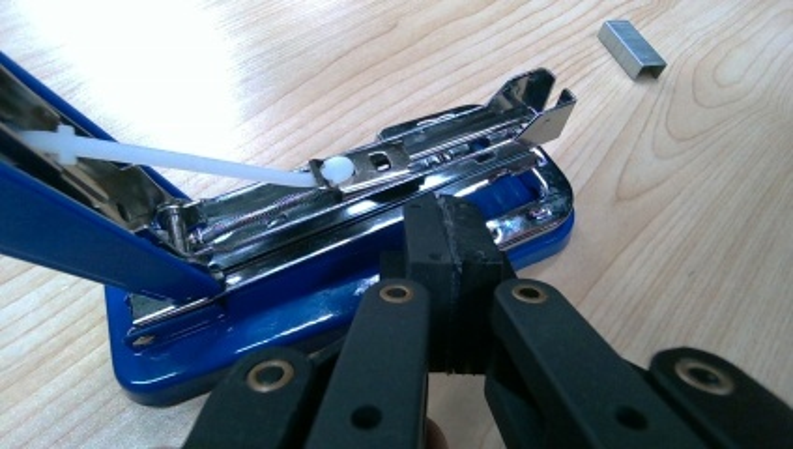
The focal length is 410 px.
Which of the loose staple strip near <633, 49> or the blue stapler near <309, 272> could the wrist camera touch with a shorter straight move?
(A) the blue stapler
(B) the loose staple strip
A
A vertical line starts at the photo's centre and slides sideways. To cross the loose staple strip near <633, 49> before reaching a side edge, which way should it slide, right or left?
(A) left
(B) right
B
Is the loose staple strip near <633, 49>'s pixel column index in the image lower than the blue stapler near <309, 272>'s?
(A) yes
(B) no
B
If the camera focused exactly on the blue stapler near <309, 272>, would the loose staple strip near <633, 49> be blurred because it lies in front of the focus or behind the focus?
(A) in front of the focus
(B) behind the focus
B
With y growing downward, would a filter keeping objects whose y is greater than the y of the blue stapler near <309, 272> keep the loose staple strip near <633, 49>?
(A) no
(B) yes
A
